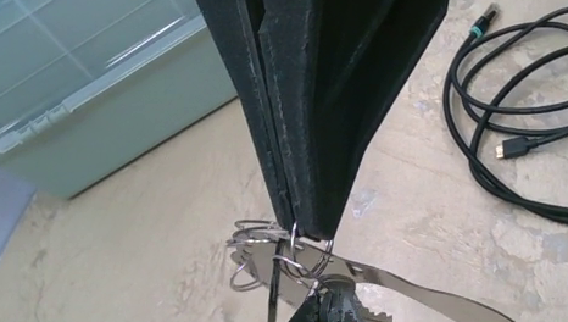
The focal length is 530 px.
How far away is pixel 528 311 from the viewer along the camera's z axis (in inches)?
12.96

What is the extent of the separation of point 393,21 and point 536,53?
1.247 feet

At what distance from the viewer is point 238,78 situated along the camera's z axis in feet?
0.427

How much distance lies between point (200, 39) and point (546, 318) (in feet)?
1.337

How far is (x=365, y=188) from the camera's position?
462 millimetres

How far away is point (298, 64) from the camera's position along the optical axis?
0.119m

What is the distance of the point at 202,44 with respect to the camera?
554 millimetres

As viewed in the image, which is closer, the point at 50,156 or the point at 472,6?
the point at 472,6

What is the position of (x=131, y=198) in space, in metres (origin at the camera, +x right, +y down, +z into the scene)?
(-0.167, 0.043, 0.610)

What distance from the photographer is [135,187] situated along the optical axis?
616 millimetres

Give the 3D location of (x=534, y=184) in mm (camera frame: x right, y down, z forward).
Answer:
(194, 17, 384)

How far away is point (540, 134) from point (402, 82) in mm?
307

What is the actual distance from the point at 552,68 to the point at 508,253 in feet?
0.604

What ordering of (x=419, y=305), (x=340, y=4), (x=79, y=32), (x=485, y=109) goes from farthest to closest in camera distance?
(x=79, y=32)
(x=485, y=109)
(x=419, y=305)
(x=340, y=4)

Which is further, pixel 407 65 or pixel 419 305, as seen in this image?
pixel 419 305

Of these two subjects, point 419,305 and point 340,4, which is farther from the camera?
point 419,305

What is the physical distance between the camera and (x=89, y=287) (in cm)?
55.1

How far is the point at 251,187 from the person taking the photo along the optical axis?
530mm

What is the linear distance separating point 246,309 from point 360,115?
1.086 ft

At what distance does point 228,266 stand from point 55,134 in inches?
9.40

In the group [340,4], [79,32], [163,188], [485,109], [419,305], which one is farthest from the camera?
[163,188]

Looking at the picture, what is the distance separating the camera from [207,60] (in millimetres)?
570

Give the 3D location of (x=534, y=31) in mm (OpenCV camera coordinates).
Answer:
(236, -123, 479)
